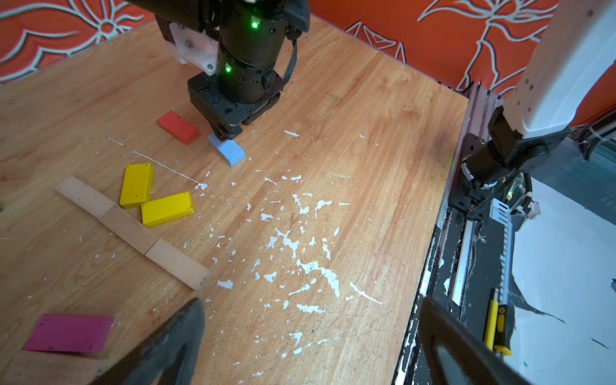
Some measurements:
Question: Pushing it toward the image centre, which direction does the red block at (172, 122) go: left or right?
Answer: right

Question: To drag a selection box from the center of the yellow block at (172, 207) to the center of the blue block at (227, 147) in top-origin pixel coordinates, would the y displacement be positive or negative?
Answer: negative

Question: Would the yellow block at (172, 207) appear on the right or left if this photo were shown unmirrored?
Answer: left

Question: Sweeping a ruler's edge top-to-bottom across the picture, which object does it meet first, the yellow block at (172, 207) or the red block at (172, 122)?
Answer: the red block

